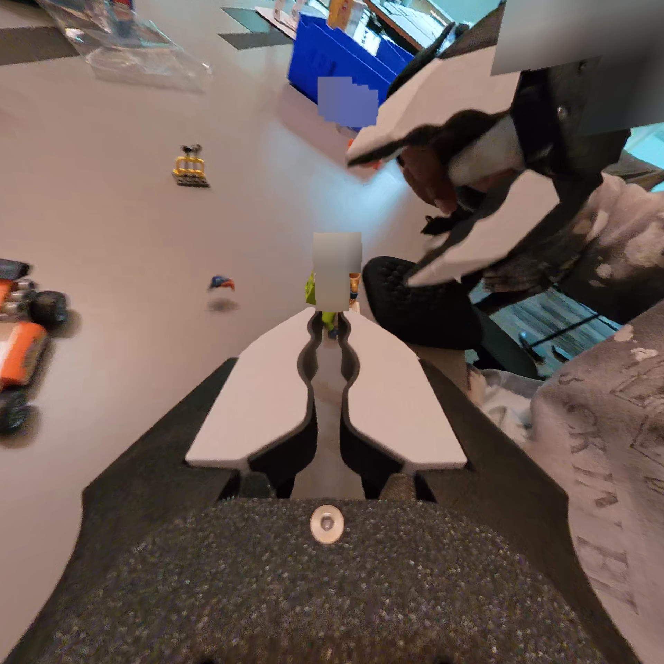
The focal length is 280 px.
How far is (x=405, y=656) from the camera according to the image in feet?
0.119

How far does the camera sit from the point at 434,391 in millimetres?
82

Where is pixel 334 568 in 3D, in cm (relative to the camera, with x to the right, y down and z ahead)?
(0.0, 3.7, 4.4)

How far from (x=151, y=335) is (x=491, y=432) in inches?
8.41

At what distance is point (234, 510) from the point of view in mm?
50

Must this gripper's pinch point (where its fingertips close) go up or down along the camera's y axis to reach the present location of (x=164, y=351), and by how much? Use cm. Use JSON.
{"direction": "down", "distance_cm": 2.3}

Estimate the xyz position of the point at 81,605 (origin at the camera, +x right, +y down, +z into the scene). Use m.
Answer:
(-0.038, 0.042, 0.043)

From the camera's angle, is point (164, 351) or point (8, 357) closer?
point (8, 357)

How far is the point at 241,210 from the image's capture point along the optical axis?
31.0 cm

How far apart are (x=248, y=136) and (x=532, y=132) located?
14.94 inches

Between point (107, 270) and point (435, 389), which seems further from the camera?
point (107, 270)

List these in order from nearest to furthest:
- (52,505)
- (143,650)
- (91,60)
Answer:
(143,650) → (52,505) → (91,60)

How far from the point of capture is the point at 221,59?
1.632 ft

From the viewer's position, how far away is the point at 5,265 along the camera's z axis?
0.499 feet

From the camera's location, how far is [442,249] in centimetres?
13.9

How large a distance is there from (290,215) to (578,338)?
10.139 feet

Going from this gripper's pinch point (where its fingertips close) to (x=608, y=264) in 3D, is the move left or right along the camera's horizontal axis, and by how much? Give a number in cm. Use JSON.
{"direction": "right", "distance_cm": 29.0}

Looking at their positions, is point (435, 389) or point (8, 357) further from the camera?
point (8, 357)

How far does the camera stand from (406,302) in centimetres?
33.0

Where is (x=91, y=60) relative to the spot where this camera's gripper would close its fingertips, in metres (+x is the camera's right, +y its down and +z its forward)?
(-0.268, -0.294, 0.168)

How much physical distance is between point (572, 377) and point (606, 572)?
0.164 m

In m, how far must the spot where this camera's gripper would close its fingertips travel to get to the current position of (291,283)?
0.155

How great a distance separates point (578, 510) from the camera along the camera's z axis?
0.727 ft

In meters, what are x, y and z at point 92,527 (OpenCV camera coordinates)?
(-0.044, 0.036, 0.051)

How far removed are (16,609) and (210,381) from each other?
5.71 inches

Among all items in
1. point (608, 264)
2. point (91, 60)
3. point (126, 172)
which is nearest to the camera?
point (126, 172)
